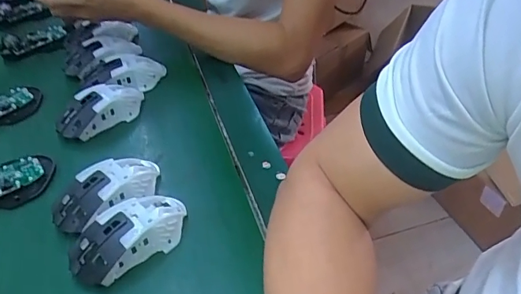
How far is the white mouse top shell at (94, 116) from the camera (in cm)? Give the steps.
Opposite edges: (56, 130), (142, 92)
Real span ≈ 12.4 cm
Span in the image = √((142 - 56)² + (130 - 92)²) = 94 px
Focal length ≈ 460 px
Depth = focal length × real span / span in the image = 460 × 12.4 / 94 = 60.7 cm
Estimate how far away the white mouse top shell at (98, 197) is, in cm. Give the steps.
Opposite edges: (52, 220), (158, 165)
Real span ≈ 12.6 cm
Span in the image = √((158 - 52)² + (220 - 165)²) = 119 px
Depth = focal length × real span / span in the image = 460 × 12.6 / 119 = 48.7 cm
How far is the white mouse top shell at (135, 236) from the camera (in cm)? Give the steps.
Opposite edges: (70, 270), (185, 206)
Real span ≈ 12.8 cm
Span in the image = √((185 - 70)² + (270 - 206)²) = 132 px
Depth = focal length × real span / span in the image = 460 × 12.8 / 132 = 44.6 cm
